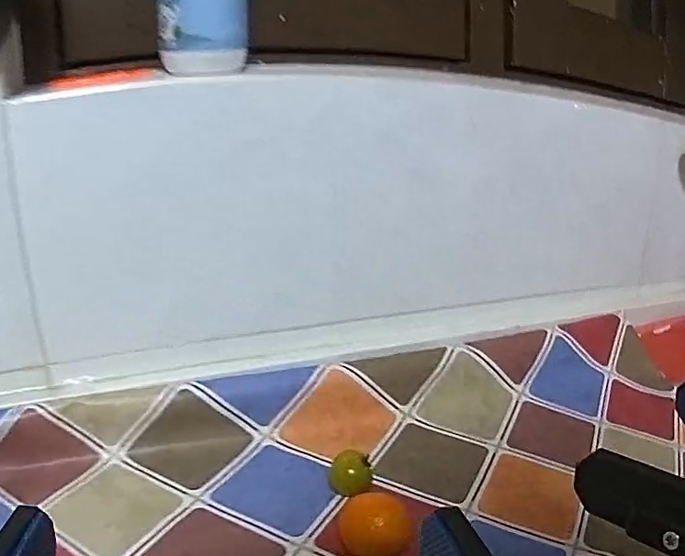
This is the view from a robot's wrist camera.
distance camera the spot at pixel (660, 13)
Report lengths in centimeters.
The spot at pixel (660, 13) sits 53.9 centimeters from the camera.
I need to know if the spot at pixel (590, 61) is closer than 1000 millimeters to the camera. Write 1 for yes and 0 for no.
1
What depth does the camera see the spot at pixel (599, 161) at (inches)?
The z-distance from the camera to the spot at pixel (599, 161) is 18.7 inches.
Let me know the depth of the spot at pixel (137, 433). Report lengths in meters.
The z-distance from the camera to the spot at pixel (137, 433) is 0.347 meters.
